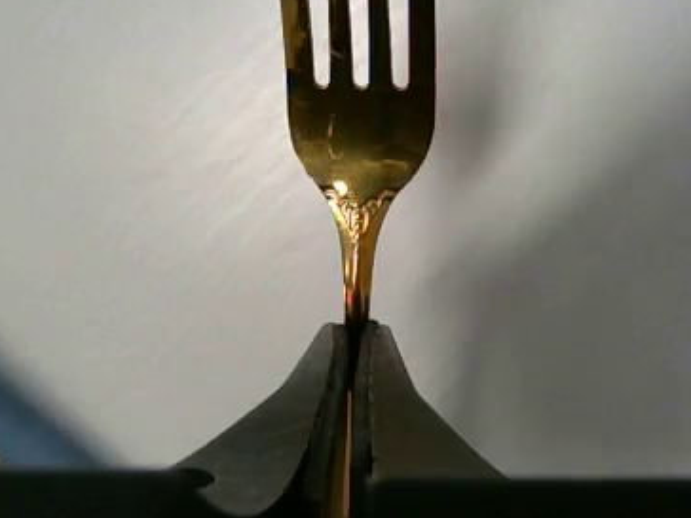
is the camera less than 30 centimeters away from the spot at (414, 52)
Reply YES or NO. YES.
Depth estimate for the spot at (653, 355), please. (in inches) Roughly 7.1 inches.
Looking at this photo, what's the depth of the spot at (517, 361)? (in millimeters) Roughly 188 millimeters.
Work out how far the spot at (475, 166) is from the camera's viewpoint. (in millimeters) Roughly 178 millimeters.
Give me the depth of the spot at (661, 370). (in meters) Roughly 0.180 meters.
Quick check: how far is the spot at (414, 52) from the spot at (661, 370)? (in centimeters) Roughly 10.4 centimeters.
